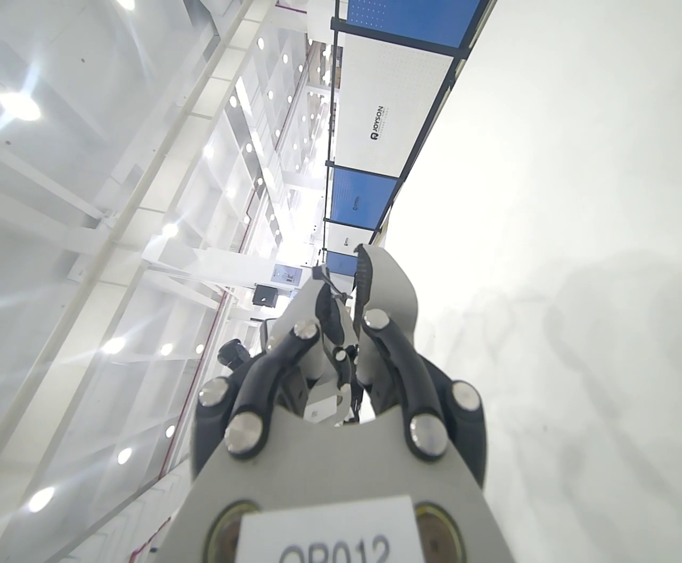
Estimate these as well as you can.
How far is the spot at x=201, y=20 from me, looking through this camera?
5.91m.

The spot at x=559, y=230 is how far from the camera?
It's 0.14m away.

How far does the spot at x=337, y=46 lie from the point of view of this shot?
Roughly 1.93m from the viewpoint.

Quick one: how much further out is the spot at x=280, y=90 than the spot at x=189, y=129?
Looks like 2.17m.

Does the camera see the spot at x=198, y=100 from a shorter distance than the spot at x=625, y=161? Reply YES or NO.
NO

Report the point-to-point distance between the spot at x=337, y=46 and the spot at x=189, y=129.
They're about 5.33m apart.

